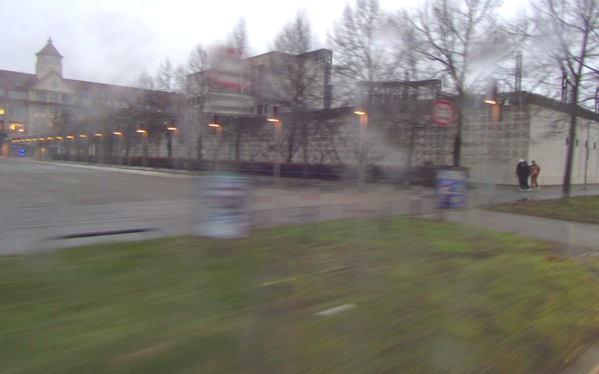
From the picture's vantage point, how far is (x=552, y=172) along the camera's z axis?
105 ft

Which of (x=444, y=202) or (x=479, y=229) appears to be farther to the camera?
(x=444, y=202)

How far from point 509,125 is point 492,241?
84.2 feet

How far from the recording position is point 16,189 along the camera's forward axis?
15072 mm

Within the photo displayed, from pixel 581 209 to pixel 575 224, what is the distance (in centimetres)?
306

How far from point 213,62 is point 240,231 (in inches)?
129

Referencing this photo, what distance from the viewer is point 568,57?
14913 mm

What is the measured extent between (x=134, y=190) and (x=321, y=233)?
9.90 meters

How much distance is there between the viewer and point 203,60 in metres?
5.75

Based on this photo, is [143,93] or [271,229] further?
[143,93]

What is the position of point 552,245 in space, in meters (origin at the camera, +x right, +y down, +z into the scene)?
(4.48, 1.00, 7.80)

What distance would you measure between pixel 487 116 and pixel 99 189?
1053 inches

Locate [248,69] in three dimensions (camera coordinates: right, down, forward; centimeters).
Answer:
(-73, -162, 609)

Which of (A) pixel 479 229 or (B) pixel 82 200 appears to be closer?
(A) pixel 479 229

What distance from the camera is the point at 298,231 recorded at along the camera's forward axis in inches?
306

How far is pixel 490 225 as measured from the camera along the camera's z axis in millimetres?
9878

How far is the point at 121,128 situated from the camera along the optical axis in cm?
4003

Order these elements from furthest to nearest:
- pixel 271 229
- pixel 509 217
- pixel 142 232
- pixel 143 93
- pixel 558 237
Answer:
pixel 143 93 > pixel 509 217 > pixel 558 237 > pixel 271 229 > pixel 142 232

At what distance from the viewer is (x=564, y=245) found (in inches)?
317

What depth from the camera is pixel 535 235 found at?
8828 millimetres

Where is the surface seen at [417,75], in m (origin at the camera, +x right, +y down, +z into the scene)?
(5.55, -5.06, 20.23)

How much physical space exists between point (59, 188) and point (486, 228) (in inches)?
564

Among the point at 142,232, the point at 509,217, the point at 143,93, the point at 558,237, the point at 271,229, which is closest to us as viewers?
the point at 142,232
